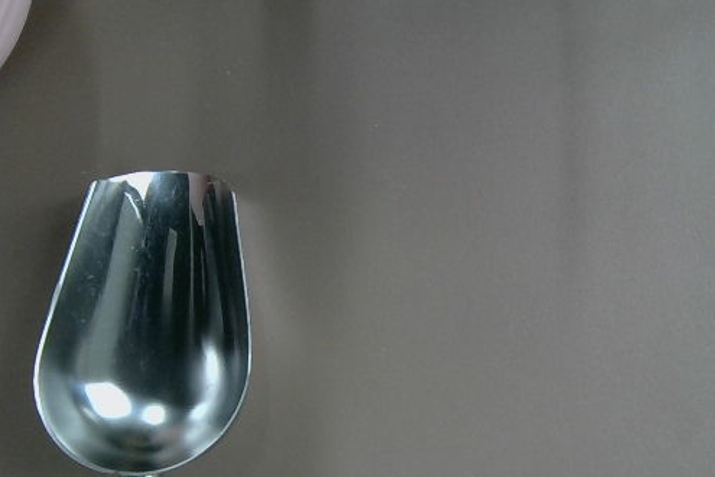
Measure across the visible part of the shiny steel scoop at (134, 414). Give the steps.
Actual span ~ 8.5 cm
Edge pixels: (33, 383), (217, 440)
Span in the image = sqrt((217 - 33)**2 + (440 - 383)**2) = 193 px
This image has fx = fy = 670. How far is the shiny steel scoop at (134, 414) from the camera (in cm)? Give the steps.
Distance from the camera = focal length * actual span / span in the image = 670 * 8.5 / 193 = 29.5 cm
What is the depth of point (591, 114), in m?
0.342
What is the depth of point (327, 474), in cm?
34.7
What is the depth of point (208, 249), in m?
0.327
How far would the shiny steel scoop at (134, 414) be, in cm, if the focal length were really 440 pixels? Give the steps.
Distance from the camera = focal length * actual span / span in the image = 440 * 8.5 / 193 = 19.4 cm
